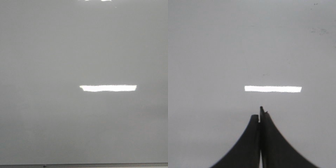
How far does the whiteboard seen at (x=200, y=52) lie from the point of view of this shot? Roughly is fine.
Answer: 14 inches.
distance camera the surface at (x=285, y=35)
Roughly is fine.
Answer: 13 inches.
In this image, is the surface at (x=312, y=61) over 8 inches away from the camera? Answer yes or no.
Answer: Yes.
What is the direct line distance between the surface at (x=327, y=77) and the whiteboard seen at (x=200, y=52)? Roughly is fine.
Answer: 10 inches.
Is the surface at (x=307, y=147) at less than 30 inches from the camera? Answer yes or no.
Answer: Yes.
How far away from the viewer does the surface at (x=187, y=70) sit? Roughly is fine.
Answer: 13 inches.
